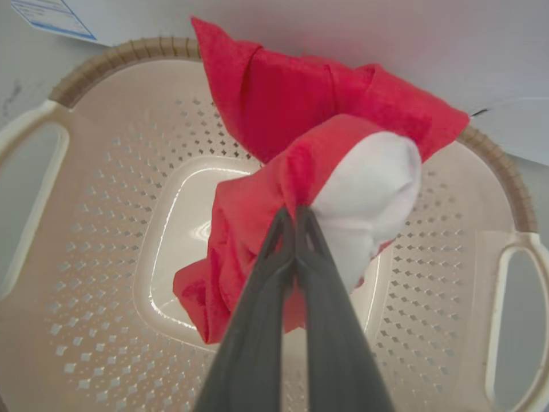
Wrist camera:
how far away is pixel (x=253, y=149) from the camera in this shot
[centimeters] approx. 21.4cm
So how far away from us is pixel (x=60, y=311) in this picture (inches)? approx. 7.8in
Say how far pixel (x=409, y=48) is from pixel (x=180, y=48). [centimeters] approx. 15.3cm
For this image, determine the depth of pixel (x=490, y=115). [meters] approx. 0.234m
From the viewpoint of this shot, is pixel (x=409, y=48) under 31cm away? yes
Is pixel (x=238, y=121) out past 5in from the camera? yes
